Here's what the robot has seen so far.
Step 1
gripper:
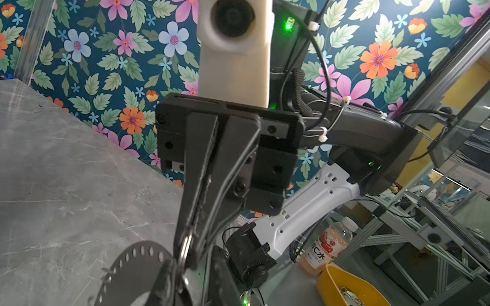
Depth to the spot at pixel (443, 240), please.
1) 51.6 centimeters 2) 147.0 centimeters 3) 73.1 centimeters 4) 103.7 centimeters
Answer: 3
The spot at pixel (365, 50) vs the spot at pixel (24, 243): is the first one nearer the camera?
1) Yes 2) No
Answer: 2
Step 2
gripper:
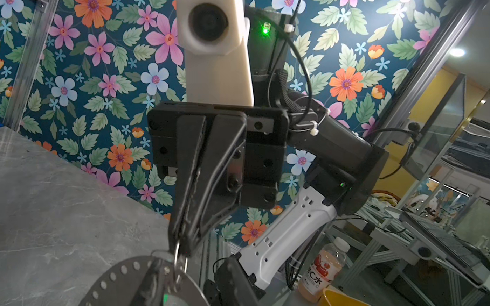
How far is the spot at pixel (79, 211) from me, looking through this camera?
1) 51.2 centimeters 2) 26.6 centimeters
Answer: 1
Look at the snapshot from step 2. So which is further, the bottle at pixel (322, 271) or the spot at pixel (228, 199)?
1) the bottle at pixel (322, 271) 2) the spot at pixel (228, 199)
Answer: 1
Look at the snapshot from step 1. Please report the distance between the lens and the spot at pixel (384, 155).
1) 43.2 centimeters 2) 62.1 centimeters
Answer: 1
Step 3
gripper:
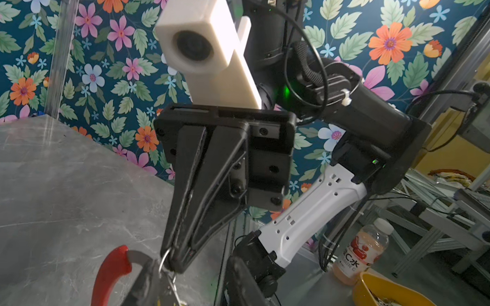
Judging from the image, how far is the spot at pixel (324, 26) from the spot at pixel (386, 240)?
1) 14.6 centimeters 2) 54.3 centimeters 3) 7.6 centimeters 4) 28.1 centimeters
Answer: 2
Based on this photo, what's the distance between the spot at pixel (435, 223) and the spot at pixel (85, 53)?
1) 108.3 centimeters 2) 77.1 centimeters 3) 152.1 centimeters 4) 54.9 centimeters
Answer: 1
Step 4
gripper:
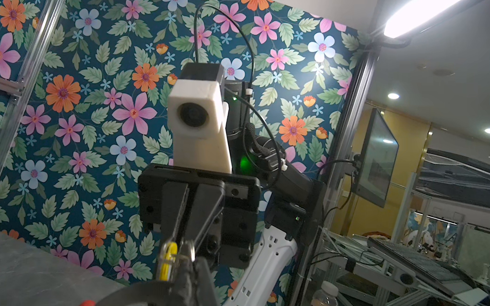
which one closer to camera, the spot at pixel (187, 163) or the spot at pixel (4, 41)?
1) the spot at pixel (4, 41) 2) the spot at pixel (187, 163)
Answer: 2
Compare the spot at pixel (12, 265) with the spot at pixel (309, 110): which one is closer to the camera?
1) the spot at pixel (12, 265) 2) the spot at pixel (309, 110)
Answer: 1
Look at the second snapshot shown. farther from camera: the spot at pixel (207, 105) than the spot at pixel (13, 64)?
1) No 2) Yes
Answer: 1
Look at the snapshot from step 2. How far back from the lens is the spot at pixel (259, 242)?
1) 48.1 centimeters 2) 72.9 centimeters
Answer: 1
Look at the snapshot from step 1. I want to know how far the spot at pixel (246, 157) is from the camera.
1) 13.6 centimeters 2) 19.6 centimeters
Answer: 1
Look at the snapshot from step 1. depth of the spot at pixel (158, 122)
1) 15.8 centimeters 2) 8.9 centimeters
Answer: 1
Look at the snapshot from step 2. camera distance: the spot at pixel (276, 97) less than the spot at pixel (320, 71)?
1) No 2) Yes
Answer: 2
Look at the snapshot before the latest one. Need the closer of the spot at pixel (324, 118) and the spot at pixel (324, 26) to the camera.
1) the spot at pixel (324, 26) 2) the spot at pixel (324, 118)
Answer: 2
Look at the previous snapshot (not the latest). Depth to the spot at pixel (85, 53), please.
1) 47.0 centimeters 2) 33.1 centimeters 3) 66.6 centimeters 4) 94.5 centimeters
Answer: 3
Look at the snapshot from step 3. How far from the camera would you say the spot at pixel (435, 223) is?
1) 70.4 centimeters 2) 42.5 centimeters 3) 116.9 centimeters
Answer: 1
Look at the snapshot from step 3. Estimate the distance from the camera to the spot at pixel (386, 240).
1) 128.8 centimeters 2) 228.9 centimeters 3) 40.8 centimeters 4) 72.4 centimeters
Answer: 4
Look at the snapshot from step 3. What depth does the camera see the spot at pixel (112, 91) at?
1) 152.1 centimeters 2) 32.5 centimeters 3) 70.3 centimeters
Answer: 3
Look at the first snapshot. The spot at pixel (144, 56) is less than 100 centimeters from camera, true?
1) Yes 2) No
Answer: 1
